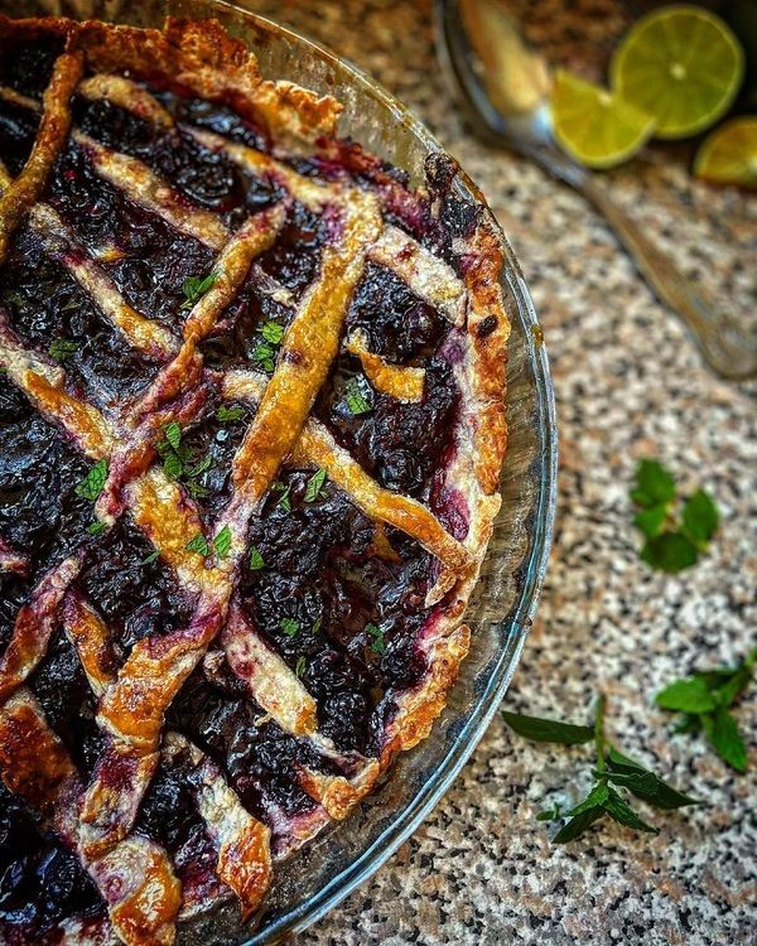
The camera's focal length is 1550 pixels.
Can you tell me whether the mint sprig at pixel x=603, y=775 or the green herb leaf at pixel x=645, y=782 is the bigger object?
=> the mint sprig
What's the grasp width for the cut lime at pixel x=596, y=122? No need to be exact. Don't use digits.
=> four centimetres
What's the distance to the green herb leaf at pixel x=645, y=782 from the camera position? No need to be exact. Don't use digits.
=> forty-eight centimetres
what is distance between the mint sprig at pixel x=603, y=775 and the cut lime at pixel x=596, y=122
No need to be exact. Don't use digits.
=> twenty-six centimetres
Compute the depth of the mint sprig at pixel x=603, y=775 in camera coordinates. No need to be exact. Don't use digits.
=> forty-nine centimetres
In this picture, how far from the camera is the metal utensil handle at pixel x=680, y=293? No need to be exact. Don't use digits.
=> sixty centimetres
